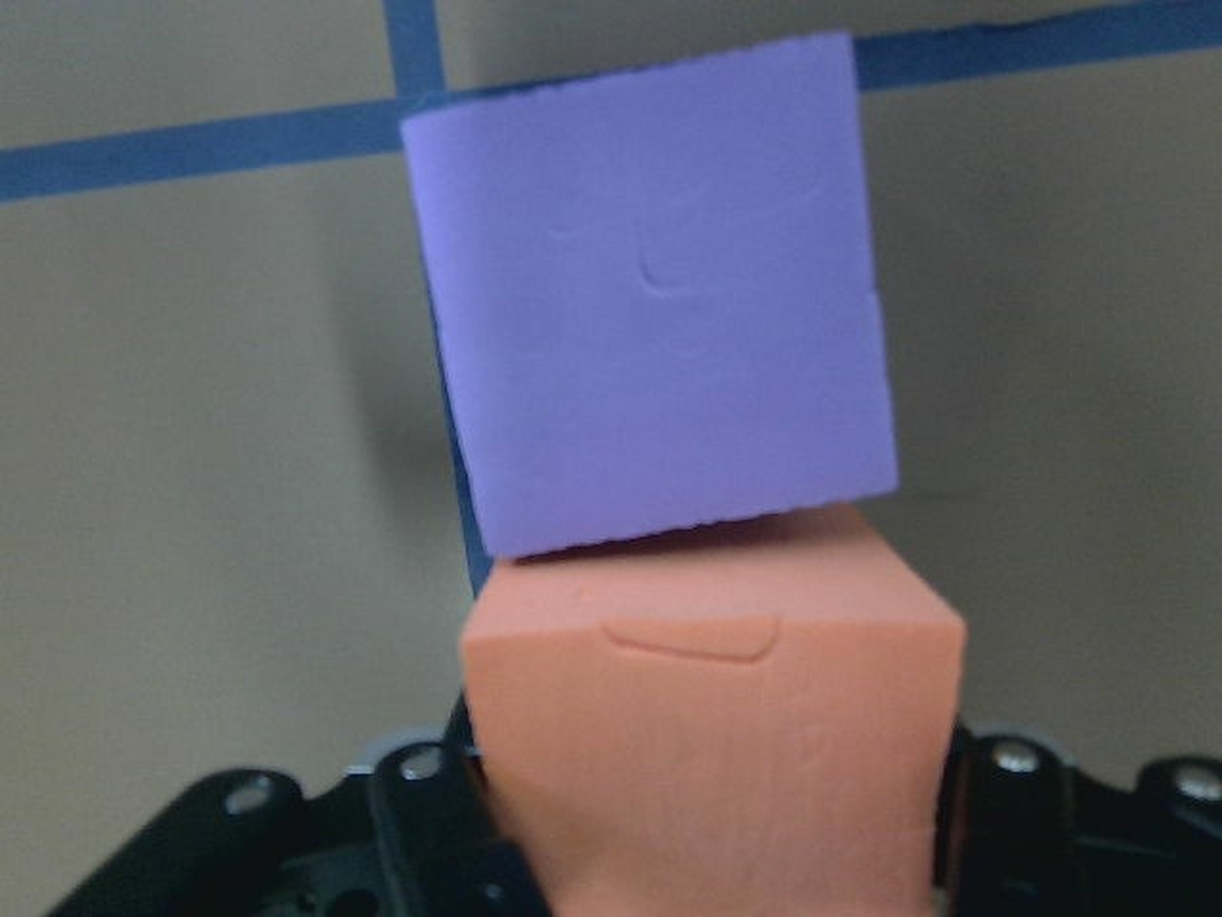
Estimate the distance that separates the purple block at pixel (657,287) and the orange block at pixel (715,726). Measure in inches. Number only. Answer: 2.2
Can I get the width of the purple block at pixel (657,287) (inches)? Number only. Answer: 2.3
